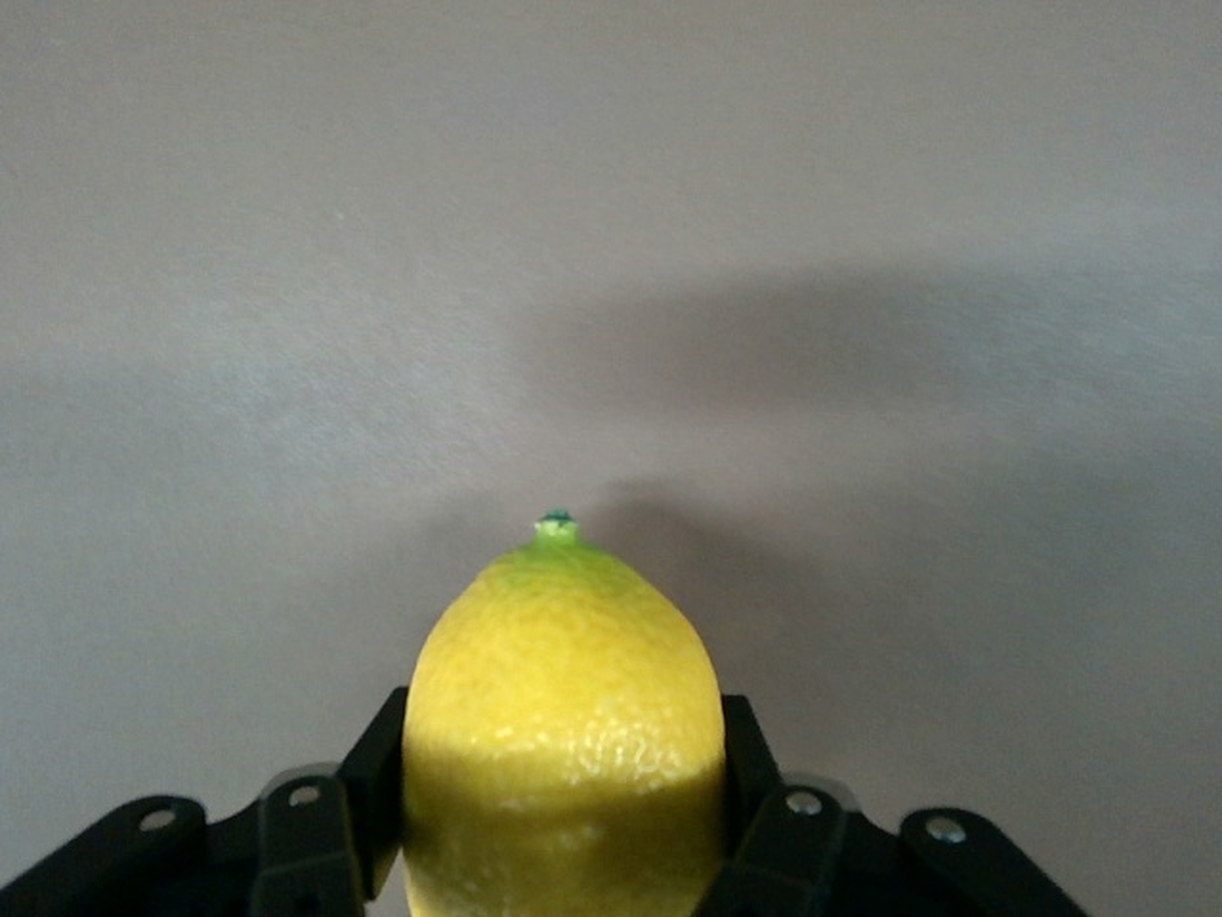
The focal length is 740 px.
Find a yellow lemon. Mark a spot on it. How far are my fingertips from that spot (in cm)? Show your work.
Where the fingertips would meet: at (570, 746), depth: about 16.4 cm
Yellow lemon: at (566, 730), depth: about 11.2 cm
Ahead = object depth - fingertip depth = 11.2 - 16.4 = -5.2 cm
Right of the fingertips: about 0.3 cm
Down from the fingertips: about -2.2 cm
Straight-line distance = sqrt(ahead^2 + right^2 + down^2) = sqrt((-5.2)^2 + 0.3^2 + (-2.2)^2) = 5.7 cm
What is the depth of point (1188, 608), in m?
0.175
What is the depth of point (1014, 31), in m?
0.161
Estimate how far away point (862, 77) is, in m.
0.163
